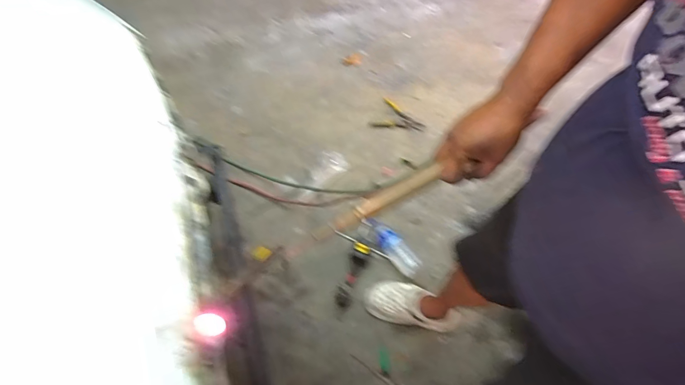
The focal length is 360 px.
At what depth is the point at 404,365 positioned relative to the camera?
3.889ft

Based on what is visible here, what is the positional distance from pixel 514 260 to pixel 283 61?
5.476 ft

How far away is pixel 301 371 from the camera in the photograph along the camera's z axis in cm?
117.1

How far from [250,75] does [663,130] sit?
180.1 centimetres

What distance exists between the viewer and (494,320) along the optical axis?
1.20 m

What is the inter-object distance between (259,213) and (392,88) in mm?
831

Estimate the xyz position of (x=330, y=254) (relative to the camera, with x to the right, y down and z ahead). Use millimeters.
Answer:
(-44, 237, 1373)

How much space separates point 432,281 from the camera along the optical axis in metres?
1.36

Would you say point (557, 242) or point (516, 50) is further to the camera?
point (516, 50)

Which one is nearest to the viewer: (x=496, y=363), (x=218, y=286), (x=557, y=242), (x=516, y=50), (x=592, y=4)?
(x=592, y=4)

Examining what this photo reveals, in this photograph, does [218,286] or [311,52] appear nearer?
[218,286]

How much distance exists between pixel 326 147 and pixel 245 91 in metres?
0.57

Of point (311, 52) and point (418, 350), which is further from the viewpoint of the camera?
point (311, 52)

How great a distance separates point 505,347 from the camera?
3.816ft

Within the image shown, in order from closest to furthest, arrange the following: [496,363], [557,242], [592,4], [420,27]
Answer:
[592,4], [557,242], [496,363], [420,27]

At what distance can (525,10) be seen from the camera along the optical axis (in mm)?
1849

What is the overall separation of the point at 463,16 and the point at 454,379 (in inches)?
69.80

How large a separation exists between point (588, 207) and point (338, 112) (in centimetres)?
129.5

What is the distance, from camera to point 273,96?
68.92 inches

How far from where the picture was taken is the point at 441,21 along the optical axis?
1934 millimetres

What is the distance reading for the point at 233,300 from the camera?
1.638 feet

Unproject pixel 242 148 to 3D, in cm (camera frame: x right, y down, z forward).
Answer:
(-43.2, -18.8, 155.7)

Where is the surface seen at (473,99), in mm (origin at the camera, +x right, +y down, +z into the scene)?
(575, -408, 1579)
